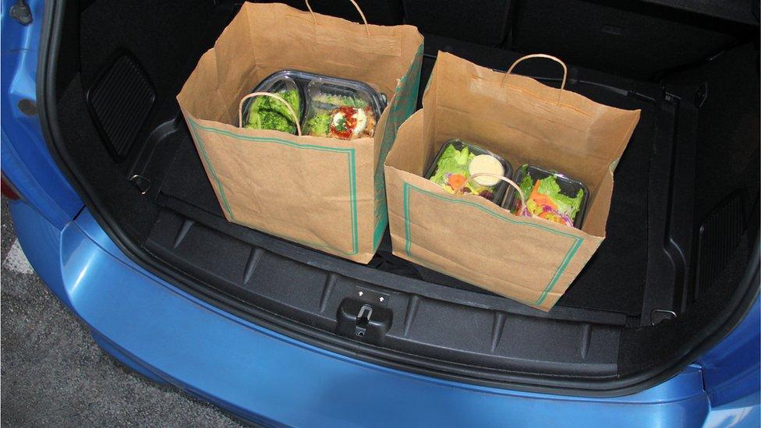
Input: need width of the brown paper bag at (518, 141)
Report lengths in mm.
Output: 327 millimeters
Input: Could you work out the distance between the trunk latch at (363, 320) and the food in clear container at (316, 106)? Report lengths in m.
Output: 0.398 meters
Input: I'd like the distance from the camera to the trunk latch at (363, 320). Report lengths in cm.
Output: 127.5 centimeters
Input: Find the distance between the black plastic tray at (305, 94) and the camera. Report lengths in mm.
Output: 1461 millimeters
